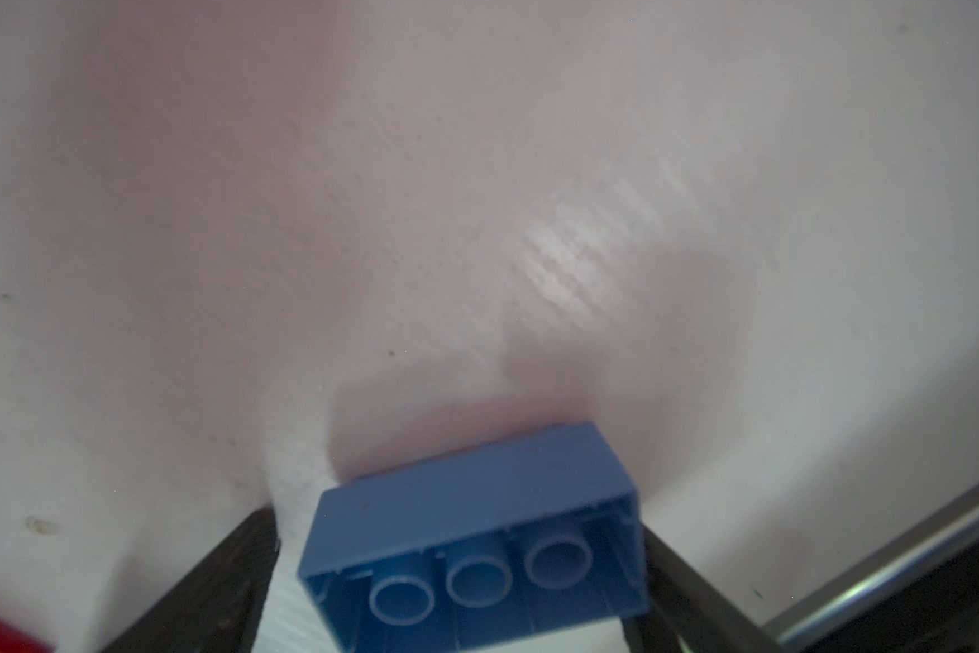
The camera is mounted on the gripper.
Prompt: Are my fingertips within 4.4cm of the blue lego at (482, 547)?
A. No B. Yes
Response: B

